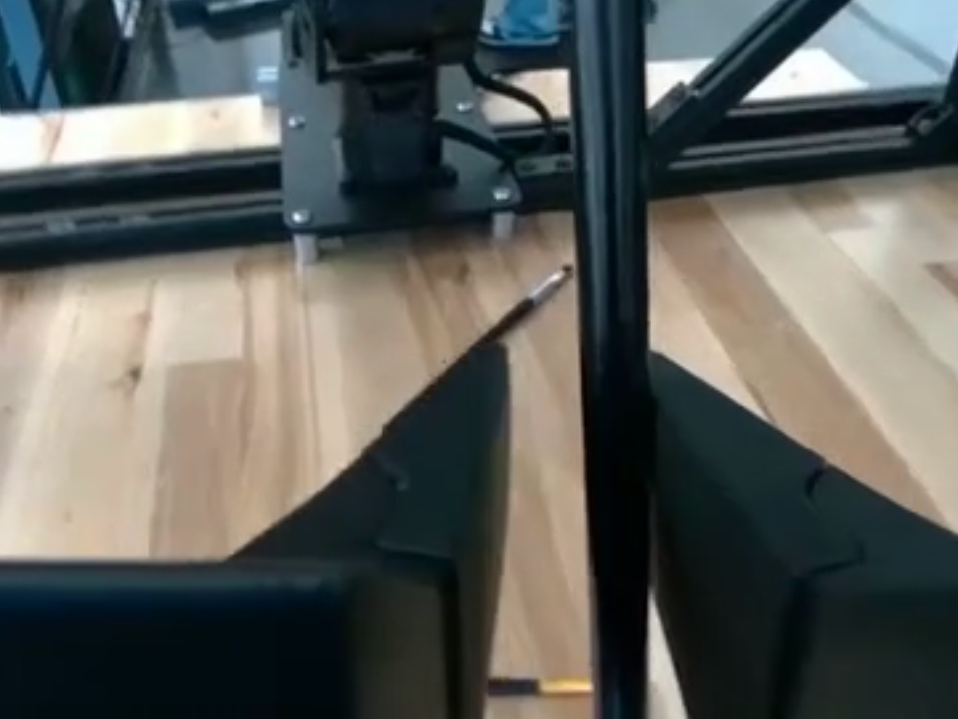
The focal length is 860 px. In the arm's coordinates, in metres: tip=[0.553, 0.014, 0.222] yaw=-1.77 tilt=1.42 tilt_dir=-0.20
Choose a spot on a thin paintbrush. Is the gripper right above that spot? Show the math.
Thin paintbrush: at (518, 311)
Spot straight below the gripper: (573, 403)
Error right in the image ≈ -0.003 m
Error up in the image ≈ 0.269 m
Image right, in the arm's axes = (cos(yaw), sin(yaw)) = (cos(-1.77), sin(-1.77)) = (-0.198, -0.980)
Image up, in the arm's axes = (-sin(yaw), cos(yaw)) = (0.980, -0.198)
Move = error right × image right + error up × image up = -0.003 × (-0.198, -0.980) + 0.269 × (0.980, -0.198) = (0.264, -0.050) m
New position = tip + move = (0.553, 0.014) + (0.264, -0.050) = (0.817, -0.036) m
Length of the move = √(0.264² + (-0.050)²) = 0.269 m
Lined up (within 0.02 m)? 0.269 ≥ 0.02, so no
